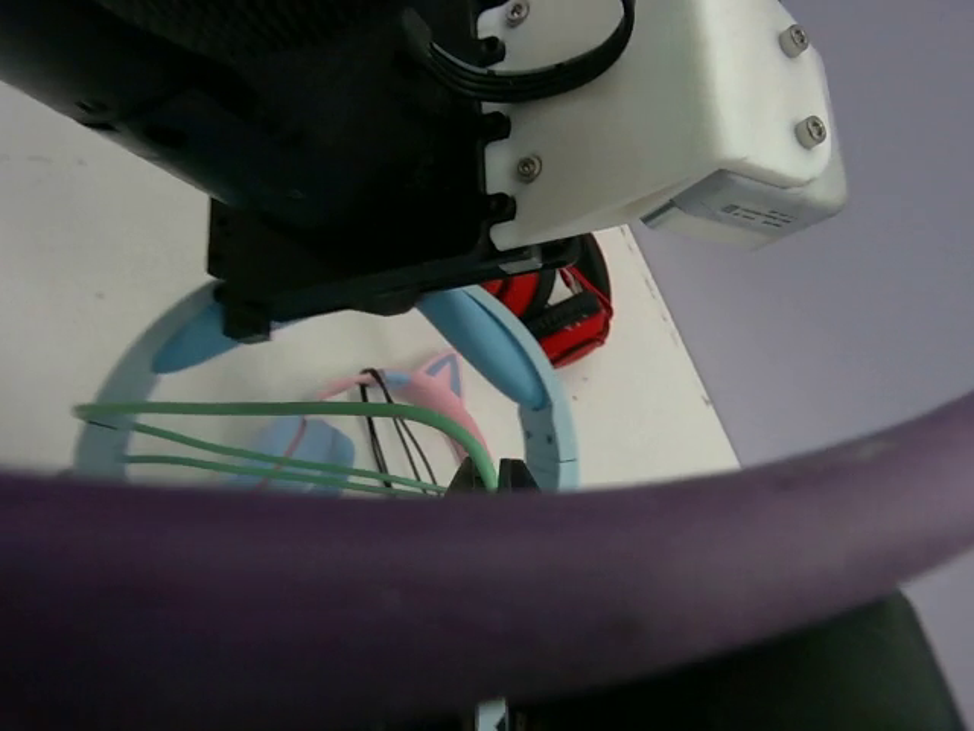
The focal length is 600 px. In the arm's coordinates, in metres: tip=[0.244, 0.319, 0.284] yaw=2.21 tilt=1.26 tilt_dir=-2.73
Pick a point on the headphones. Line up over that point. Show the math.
Headphones: at (478, 326)
Going straight down, the gripper lands at: (223, 538)
Error right in the picture ~ 0.033 m
Error up in the picture ~ 0.065 m
Picture right, in the arm's axes = (cos(yaw), sin(yaw)) = (cos(2.21), sin(2.21)) = (-0.597, 0.803)
Picture up, in the arm's axes = (-sin(yaw), cos(yaw)) = (-0.803, -0.597)
Move = error right * picture right + error up * picture up = 0.033 * (-0.597, 0.803) + 0.065 * (-0.803, -0.597) = (-0.072, -0.012) m
New position = tip + move = (0.244, 0.319) + (-0.072, -0.012) = (0.172, 0.307) m
Length of the move = sqrt((-0.072)**2 + (-0.012)**2) = 0.073 m
Lined up to begin with (within 0.02 m)? 0.073 >= 0.02, so no
